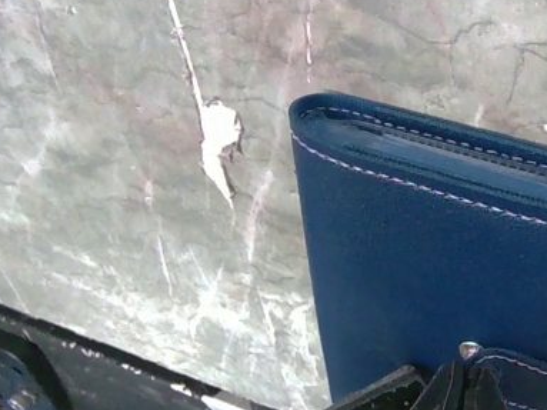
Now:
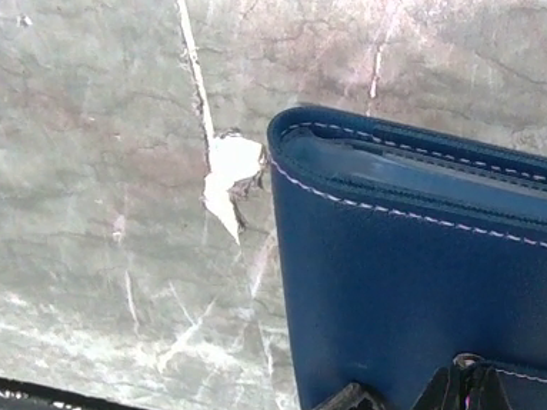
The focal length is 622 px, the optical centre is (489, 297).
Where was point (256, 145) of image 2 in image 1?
[232, 111]
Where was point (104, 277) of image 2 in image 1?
[144, 240]
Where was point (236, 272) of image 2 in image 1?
[234, 236]
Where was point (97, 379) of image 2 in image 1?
[149, 342]
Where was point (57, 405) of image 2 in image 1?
[124, 366]
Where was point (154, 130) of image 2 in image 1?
[162, 101]
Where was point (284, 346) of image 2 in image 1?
[283, 315]
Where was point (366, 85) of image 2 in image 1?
[302, 52]
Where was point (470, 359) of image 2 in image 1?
moved
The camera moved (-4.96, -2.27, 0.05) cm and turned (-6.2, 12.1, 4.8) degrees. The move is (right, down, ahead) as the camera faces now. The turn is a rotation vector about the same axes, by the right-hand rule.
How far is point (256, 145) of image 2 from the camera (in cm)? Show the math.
In image 1: (232, 111)
Lens distortion: small
Without the rotation = (232, 111) rotated by (6.2, -12.1, -4.8) degrees = (24, 38)
Shift in x = 24 − 256 = -232 px
Pixels from centre = 24 − 489 = -465 px
Depth = (focal length × move right − pixels from centre × move ahead) / shift = (622 × (-4.96) − (-465) × 0.05) / (-232) = (-3085.12 − (-23.25)) / (-232) = -3061.87 / (-232) = 13.2 cm
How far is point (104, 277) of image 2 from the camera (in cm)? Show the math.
In image 1: (144, 240)
Lens distortion: small
Without the rotation = (144, 240) rotated by (6.2, -12.1, -4.8) degrees = (-69, 197)
Shift in x = -69 − 104 = -173 px
Pixels from centre = -69 − 489 = -558 px
Depth = (focal length × move right − pixels from centre × move ahead) / shift = (622 × (-4.96) − (-558) × 0.05) / (-173) = (-3085.12 − (-27.9)) / (-173) = -3057.22 / (-173) = 17.7 cm
